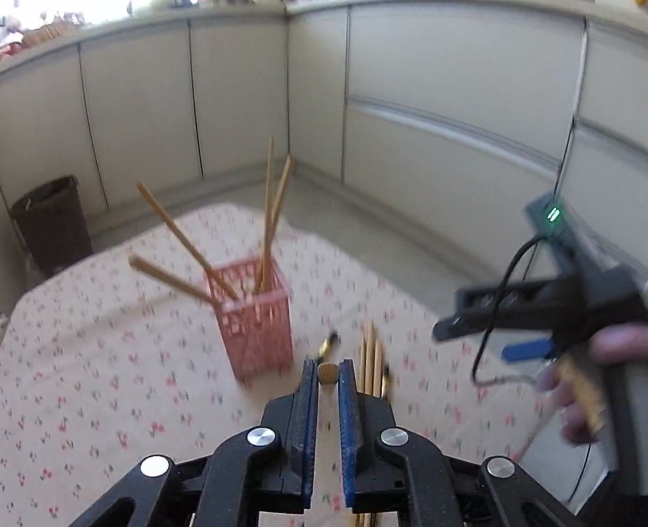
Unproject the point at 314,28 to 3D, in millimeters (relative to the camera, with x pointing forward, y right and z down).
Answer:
(1032, -40, -860)

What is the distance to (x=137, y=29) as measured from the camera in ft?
2.737

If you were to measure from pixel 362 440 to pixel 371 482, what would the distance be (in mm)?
14

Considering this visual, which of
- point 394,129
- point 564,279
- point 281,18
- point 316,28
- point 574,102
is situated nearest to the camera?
point 564,279

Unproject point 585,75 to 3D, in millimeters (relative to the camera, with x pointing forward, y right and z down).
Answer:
(435, 497, -377)

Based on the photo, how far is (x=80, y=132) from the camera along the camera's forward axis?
2.951 feet

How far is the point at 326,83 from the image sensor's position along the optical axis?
3.619 feet

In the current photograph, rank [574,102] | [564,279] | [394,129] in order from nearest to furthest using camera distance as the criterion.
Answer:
[564,279] < [574,102] < [394,129]

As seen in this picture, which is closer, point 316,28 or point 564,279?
point 564,279

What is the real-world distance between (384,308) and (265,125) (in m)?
1.157

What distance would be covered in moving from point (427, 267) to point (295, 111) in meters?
0.849

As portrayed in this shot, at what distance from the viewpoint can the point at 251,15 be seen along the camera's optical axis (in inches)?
40.91

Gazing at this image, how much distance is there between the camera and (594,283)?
147 mm

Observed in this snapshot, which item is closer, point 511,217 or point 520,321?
point 520,321

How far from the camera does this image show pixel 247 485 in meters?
0.061

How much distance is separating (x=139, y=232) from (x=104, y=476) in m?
1.066

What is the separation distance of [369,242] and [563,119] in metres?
0.688

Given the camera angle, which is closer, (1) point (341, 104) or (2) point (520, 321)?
(2) point (520, 321)

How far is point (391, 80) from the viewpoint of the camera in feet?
2.852

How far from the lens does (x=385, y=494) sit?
0.063m

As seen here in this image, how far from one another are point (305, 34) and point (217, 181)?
70.0 centimetres

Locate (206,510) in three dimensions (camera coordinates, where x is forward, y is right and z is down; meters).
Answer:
(0.051, -0.024, 0.048)

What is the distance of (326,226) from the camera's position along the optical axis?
1.153 m
